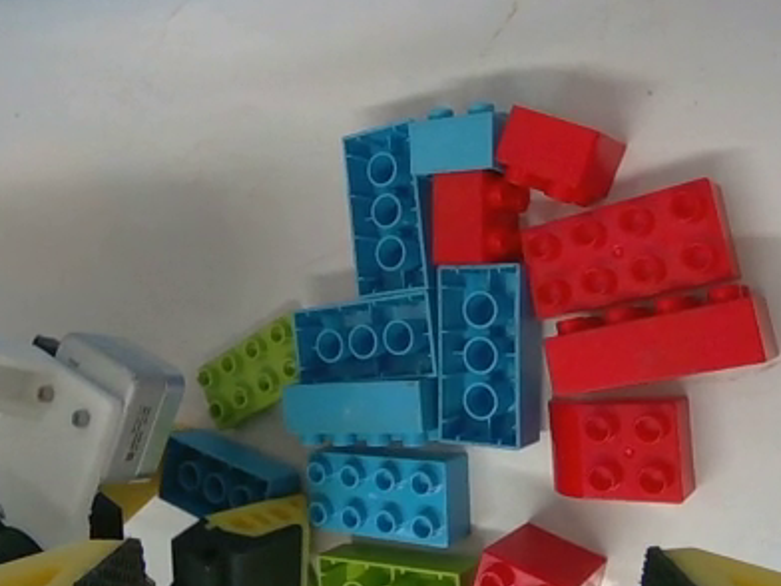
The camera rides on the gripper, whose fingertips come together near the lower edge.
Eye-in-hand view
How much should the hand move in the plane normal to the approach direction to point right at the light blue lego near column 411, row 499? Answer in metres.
In the gripper's own frame, pointing the fingers straight at the light blue lego near column 411, row 499 calls for a shift of 0.008 metres right and 0.126 metres down.

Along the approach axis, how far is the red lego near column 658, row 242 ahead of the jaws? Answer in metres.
0.159 metres more.

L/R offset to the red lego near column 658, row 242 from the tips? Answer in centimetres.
About 8.4 centimetres right, I think.

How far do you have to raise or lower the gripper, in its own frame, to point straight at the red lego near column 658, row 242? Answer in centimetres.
For the arm to point straight at the red lego near column 658, row 242, its up/down shift in the end effector's frame is 2.1 centimetres down.

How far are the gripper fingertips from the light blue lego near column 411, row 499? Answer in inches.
About 8.0 inches from the light blue lego near column 411, row 499.

